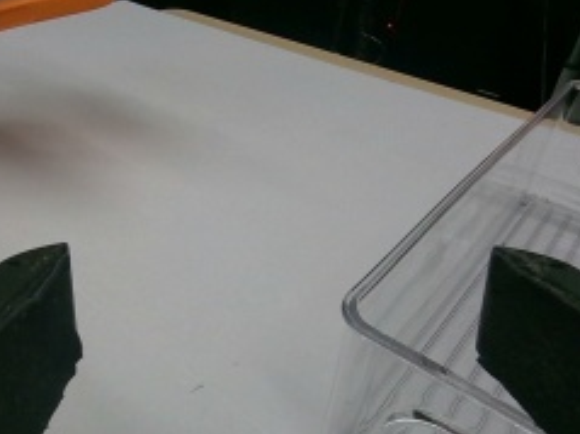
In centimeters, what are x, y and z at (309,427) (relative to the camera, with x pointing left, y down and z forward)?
(-0.7, 7.4, 18.4)

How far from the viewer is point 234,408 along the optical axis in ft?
0.612

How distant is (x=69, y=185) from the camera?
29.8cm

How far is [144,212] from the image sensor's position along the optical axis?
0.932ft

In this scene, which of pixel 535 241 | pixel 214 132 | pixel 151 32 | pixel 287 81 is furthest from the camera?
pixel 151 32

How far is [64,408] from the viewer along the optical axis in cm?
17.5

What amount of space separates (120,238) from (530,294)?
0.702 ft

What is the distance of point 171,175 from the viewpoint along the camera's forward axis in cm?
32.1

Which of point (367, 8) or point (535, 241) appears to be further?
point (367, 8)

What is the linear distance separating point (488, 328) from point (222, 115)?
33.4cm

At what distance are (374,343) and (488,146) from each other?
1.066 feet

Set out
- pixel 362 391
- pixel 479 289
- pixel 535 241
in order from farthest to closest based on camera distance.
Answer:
pixel 535 241, pixel 479 289, pixel 362 391

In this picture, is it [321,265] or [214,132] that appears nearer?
[321,265]

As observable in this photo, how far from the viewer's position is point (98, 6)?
277 mm

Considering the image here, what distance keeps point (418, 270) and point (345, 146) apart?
219 mm

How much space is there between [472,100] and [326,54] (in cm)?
18.4

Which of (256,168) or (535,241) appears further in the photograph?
(256,168)

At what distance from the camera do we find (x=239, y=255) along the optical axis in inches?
10.35

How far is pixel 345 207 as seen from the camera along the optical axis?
1.028 feet

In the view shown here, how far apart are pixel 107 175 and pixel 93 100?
123 mm

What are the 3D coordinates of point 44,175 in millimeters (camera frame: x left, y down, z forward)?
(147, -25, 304)

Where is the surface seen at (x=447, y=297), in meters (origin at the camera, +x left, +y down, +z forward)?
(-0.073, 0.038, 0.253)

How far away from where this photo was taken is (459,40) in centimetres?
196.9
